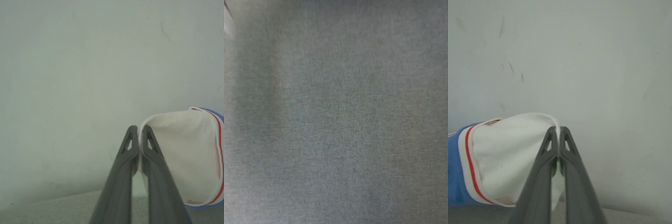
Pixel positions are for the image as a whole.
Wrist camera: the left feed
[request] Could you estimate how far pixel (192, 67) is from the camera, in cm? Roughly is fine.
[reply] ~25 centimeters.
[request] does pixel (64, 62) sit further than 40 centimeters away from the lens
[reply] No.
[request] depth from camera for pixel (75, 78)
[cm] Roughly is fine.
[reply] ~28 centimeters.
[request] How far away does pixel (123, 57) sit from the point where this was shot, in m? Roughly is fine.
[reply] ~0.26 meters.
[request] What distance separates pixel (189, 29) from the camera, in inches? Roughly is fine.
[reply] ~9 inches.
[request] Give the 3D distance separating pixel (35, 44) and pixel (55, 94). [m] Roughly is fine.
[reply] ~0.08 meters.
